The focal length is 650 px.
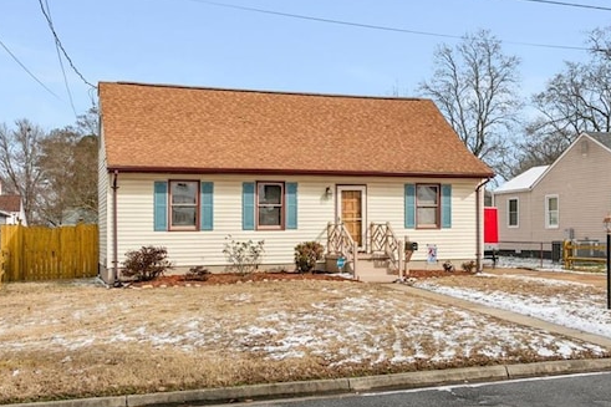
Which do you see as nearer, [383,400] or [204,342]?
[383,400]

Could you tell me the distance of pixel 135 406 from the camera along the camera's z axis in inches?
260

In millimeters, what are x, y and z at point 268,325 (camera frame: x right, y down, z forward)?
(-581, 1902, 10187)

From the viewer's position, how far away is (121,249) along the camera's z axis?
17856 mm

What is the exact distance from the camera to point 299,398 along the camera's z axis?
6.88 metres

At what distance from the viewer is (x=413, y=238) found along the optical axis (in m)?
20.2

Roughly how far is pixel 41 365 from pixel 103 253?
12.1 m

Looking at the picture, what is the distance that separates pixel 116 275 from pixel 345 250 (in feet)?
20.9

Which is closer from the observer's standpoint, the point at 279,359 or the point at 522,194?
the point at 279,359

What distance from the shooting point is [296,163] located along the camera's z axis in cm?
1916

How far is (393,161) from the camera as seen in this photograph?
20253mm

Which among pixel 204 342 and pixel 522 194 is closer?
pixel 204 342

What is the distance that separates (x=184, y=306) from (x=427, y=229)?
10083 millimetres

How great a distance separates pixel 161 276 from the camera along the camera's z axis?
700 inches

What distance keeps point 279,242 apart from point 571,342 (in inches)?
433

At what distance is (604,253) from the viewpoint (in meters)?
26.7

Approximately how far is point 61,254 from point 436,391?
16832 mm

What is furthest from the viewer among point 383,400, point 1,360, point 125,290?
point 125,290

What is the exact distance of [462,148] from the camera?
21673 mm

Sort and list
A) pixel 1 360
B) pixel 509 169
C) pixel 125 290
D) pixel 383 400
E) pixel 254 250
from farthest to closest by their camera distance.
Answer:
pixel 509 169 → pixel 254 250 → pixel 125 290 → pixel 1 360 → pixel 383 400

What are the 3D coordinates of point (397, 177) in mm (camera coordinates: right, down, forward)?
(2805, -795, 19811)

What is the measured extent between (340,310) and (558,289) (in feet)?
21.7

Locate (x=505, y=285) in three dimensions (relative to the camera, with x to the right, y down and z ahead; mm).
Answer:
(5059, 2074, 16337)
